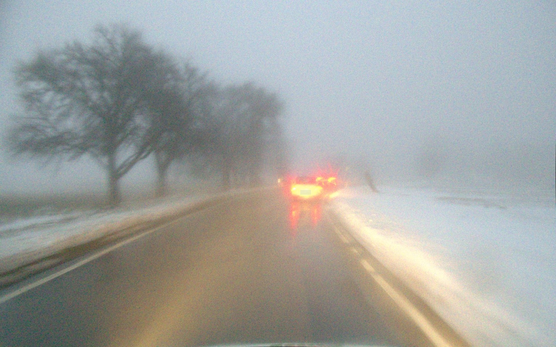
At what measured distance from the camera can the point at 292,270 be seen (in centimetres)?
738

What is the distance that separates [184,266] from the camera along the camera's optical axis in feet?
24.7

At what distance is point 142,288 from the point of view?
6101mm

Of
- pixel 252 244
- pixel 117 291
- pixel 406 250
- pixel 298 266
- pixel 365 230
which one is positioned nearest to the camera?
pixel 117 291

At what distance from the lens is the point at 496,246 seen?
10.3 metres

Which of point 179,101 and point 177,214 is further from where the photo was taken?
point 179,101

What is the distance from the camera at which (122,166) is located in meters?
23.9

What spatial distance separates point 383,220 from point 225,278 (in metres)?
9.52

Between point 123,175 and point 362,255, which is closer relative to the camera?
point 362,255

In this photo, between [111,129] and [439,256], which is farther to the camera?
[111,129]

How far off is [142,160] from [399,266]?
1884cm

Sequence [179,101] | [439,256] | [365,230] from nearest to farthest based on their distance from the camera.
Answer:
1. [439,256]
2. [365,230]
3. [179,101]

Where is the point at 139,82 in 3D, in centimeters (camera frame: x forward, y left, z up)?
(2047, 626, 370)

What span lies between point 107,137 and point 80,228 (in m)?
8.25

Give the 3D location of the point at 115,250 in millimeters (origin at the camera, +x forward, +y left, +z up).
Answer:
(9178, 3275, -1492)

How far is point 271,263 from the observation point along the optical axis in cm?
781

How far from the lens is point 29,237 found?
10.1 m

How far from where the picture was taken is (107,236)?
35.9 ft

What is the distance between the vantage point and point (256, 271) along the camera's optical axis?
23.7 ft

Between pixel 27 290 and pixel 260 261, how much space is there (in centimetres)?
358

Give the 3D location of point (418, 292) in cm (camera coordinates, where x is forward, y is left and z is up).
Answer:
(641, -187, -159)

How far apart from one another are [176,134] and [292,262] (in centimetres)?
1453

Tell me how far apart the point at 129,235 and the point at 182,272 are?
4.78 m
